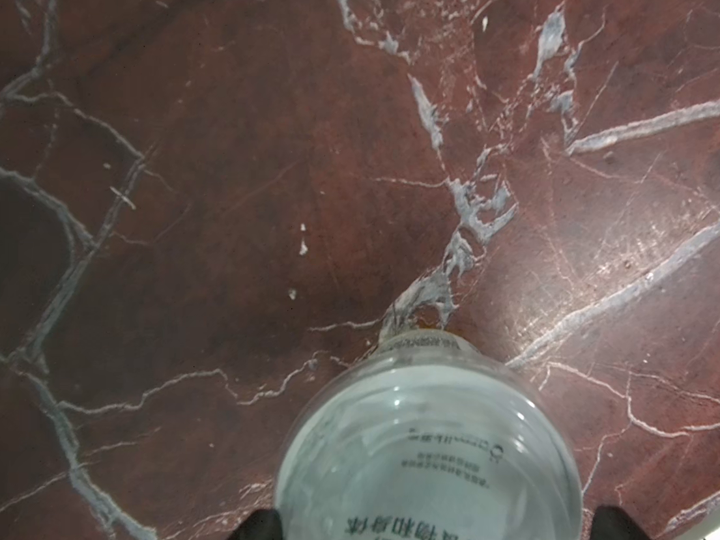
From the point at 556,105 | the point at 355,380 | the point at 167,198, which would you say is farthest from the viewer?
the point at 167,198

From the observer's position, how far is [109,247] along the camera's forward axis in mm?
163

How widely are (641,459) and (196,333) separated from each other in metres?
0.168

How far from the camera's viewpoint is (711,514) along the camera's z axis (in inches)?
5.83

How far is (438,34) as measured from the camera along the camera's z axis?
13.6 centimetres

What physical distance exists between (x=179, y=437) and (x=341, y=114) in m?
0.122

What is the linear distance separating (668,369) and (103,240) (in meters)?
0.200

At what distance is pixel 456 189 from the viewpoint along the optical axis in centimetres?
14.2

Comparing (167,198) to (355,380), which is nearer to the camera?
(355,380)

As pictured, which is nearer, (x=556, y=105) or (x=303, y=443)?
(x=303, y=443)

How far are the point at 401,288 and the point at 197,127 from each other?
0.081m

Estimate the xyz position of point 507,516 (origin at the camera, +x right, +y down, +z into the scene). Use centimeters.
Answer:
(3.5, 5.4, 9.8)

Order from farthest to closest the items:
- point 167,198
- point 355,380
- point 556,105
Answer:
point 167,198 → point 556,105 → point 355,380

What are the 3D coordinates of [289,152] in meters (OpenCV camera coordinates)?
(-0.021, -0.035, 0.149)

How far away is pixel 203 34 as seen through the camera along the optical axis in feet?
0.481

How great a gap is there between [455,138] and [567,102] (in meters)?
0.038

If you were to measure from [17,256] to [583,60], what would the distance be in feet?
0.640

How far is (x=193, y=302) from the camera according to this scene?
162mm

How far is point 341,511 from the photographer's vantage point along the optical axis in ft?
0.335

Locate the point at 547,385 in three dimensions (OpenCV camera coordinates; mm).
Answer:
(68, 39, 149)

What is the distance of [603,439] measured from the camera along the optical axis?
149mm

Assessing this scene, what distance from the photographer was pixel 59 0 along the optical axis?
0.151 m
